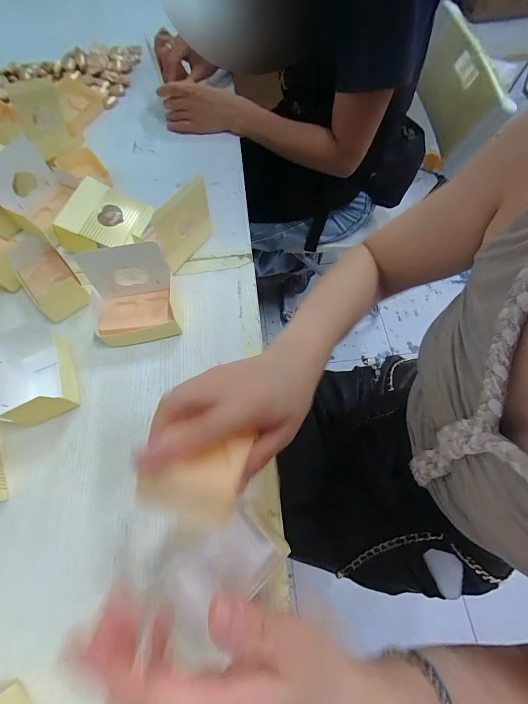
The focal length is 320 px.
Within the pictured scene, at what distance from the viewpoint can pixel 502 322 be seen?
0.693 feet

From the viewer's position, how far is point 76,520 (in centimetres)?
34.6

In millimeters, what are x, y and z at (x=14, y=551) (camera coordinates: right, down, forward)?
(-260, 208, 338)

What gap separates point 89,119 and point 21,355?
1.756 feet

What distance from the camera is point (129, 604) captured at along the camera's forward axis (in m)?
0.183

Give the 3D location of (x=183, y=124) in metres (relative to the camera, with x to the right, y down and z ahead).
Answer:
(-0.152, -0.432, 0.613)

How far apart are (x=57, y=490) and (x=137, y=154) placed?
0.577 metres

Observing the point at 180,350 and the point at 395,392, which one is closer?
the point at 180,350

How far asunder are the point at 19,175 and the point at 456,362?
2.071 feet

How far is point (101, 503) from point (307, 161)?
63.5 centimetres

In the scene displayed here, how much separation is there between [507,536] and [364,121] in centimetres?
59.2

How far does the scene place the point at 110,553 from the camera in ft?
1.071

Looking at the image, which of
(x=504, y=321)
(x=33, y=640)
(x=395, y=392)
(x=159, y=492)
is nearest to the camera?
(x=159, y=492)

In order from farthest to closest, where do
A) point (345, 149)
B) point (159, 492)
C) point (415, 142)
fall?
point (415, 142), point (345, 149), point (159, 492)

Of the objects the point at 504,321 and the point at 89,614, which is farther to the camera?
the point at 89,614

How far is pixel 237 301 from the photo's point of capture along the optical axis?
451mm

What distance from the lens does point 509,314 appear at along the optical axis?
0.678ft

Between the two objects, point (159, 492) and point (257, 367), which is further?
point (257, 367)

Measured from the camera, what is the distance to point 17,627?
30.8 centimetres

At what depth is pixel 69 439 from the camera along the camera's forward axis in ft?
1.229

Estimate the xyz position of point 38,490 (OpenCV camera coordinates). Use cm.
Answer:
(-25.0, 15.3, 35.7)

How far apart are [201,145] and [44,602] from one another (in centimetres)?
70.2

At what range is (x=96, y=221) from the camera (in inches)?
18.03
